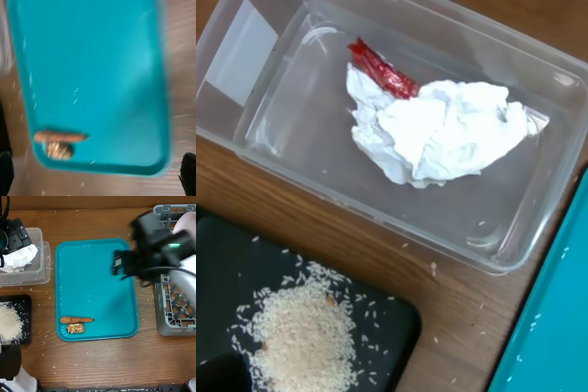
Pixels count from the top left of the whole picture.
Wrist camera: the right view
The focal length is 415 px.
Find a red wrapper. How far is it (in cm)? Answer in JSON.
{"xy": [381, 66], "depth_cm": 39.4}
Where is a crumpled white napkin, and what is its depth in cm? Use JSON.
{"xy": [439, 128], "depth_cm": 39.0}
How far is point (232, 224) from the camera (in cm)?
42.6
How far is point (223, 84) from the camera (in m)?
0.369
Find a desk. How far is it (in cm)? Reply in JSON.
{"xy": [459, 306], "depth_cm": 42.4}
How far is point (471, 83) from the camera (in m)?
0.413
